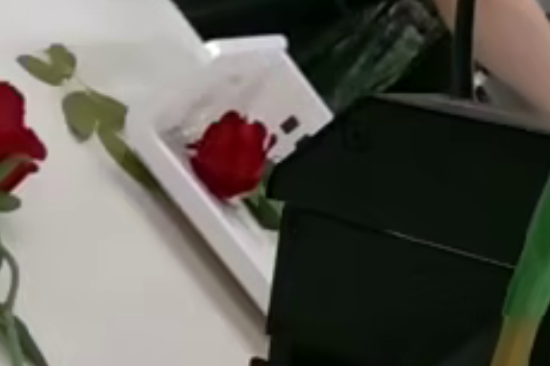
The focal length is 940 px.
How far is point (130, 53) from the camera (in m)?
0.962
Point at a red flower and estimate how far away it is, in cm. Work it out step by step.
Pixel: (235, 154)
Edges: (204, 185), (265, 124)
Span in the image = √((265 - 204)² + (185 - 124)²) = 86 px
Actual span ≈ 7.7 cm
Depth = focal length × actual span / span in the image = 940 × 7.7 / 86 = 84.2 cm
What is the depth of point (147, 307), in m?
0.695
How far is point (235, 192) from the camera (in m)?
0.840
